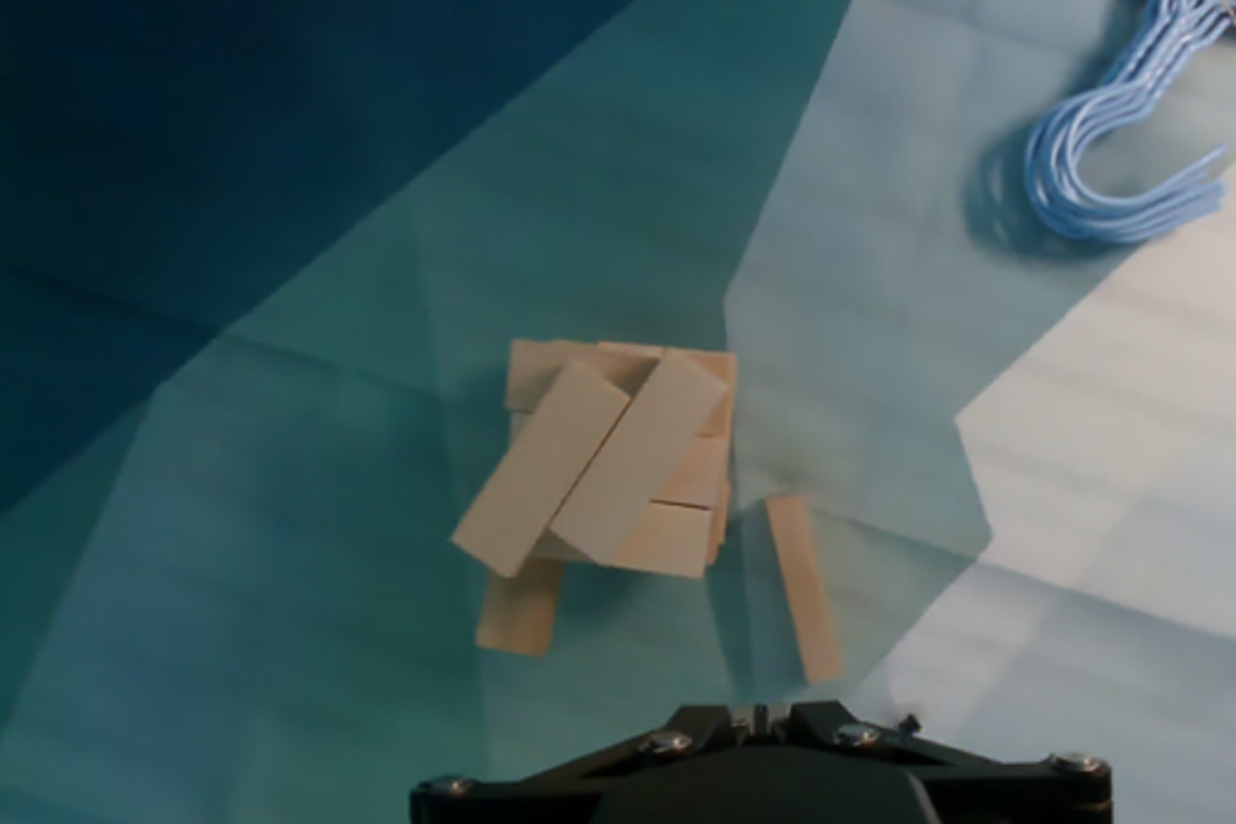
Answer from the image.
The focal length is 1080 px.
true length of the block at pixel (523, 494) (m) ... 0.07
